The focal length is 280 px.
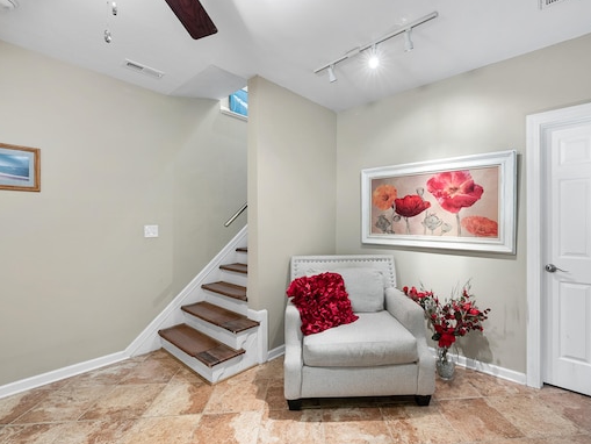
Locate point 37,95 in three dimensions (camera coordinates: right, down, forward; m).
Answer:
(-1.91, -0.95, 2.32)

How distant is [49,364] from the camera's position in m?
2.36

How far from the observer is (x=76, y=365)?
2.47m

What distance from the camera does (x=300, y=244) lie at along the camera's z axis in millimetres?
2821

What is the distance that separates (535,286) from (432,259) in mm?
761

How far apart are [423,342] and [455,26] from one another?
82.1 inches

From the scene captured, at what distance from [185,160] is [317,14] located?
1965 mm

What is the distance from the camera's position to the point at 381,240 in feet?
9.16

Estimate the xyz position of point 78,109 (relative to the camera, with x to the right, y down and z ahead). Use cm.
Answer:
(-175, -91, 249)

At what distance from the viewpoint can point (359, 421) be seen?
171 cm

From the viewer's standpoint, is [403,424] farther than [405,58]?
No

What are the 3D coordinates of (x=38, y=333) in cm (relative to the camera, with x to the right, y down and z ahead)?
(-193, 84, 233)

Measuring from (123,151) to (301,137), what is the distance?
1623 mm

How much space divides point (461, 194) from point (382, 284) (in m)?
1.01

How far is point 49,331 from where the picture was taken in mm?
2372

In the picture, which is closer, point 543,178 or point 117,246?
point 543,178

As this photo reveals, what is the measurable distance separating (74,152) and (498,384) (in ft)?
12.5

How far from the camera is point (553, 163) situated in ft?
6.22

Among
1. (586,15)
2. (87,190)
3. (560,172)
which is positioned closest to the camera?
(586,15)

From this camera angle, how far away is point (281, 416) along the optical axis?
1.80 metres

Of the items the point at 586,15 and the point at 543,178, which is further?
the point at 543,178

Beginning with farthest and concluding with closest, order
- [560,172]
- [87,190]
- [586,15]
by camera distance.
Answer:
[87,190] > [560,172] > [586,15]

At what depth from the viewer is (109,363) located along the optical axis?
8.58 ft
